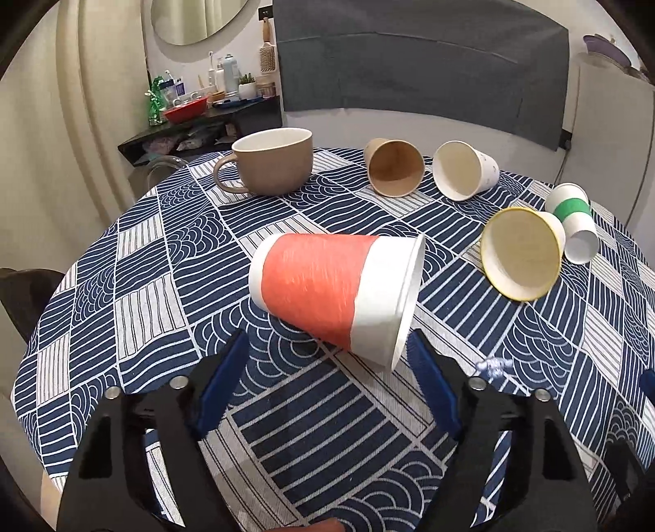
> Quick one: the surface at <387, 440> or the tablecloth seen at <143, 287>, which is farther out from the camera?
the tablecloth seen at <143, 287>
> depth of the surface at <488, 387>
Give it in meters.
approximately 0.066 m
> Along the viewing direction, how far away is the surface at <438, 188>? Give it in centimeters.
approximately 30.7 cm
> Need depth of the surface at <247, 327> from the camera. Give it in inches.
approximately 6.5 in
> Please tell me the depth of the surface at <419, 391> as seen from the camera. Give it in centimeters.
approximately 12.8 cm
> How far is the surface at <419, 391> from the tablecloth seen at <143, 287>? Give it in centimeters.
approximately 24.6 cm
